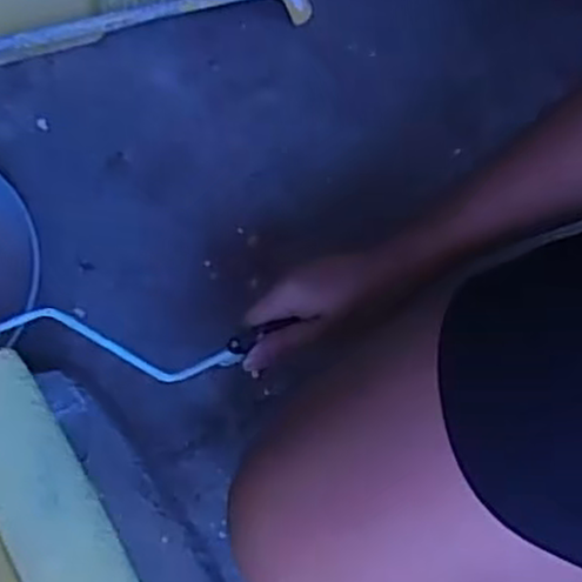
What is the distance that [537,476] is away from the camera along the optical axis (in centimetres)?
43.6

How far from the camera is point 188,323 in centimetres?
78.7

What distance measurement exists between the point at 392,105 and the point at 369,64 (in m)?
0.05

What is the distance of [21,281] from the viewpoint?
782 mm

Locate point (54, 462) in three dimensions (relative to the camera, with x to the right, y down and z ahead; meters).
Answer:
(-0.141, 0.102, 0.538)

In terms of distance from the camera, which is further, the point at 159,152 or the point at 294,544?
the point at 159,152

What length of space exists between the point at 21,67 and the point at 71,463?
16.69 inches

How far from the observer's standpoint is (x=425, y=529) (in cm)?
45.2

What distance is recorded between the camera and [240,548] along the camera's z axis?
49.6 centimetres

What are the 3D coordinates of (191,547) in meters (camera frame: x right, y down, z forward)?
(-0.082, 0.213, 0.744)

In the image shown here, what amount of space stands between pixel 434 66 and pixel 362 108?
0.08 m

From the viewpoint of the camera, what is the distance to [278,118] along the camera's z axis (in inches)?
31.18

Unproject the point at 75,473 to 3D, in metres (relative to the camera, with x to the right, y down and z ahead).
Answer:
(-0.130, 0.110, 0.542)

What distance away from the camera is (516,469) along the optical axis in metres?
0.44

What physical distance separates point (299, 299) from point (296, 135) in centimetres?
23.5

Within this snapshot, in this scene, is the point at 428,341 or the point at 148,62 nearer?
the point at 428,341

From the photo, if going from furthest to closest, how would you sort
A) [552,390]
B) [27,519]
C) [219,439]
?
[219,439]
[27,519]
[552,390]

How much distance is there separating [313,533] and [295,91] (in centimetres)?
45.6

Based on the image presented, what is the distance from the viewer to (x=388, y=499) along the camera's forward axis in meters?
0.45

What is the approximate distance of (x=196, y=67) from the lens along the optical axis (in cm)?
80.5

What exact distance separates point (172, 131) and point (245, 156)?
0.07 metres

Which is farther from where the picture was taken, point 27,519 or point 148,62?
point 148,62

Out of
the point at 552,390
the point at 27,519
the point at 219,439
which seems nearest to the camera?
the point at 552,390
